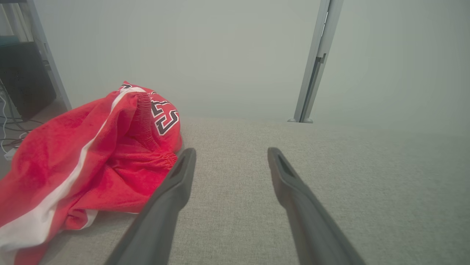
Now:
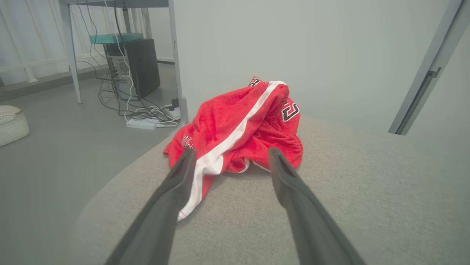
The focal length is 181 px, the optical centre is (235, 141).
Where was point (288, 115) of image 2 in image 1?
[163, 126]
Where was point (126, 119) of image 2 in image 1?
[4, 150]
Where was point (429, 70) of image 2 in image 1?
[317, 56]
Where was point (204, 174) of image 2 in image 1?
[16, 250]
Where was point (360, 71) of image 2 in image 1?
[260, 63]
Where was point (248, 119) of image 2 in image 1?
[88, 148]
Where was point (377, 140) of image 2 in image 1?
[273, 135]
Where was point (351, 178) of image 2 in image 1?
[237, 192]
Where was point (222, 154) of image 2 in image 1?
[53, 207]
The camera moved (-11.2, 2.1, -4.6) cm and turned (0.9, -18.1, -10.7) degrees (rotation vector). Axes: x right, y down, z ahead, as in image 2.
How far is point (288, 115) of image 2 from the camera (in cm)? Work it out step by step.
Match in image 1: (163, 126)
Lens distortion: small
With the camera's turn undone = (163, 126) rotated by (-0.9, 18.1, 10.7) degrees = (227, 123)
Parallax in x = 227 - 288 = -61 px
Pixels from centre = 227 - 235 = -8 px
Depth = (focal length * move right - pixels from centre * move ahead) / parallax = (181 * (-11.2) - (-8) * (-4.6)) / (-61) = (-2027.2 - 36.8) / (-61) = -2064 / (-61) = 33.8 cm
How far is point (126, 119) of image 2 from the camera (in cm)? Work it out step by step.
Match in image 1: (4, 150)
Lens distortion: too large to triangulate
Estimated depth: about 131.0 cm
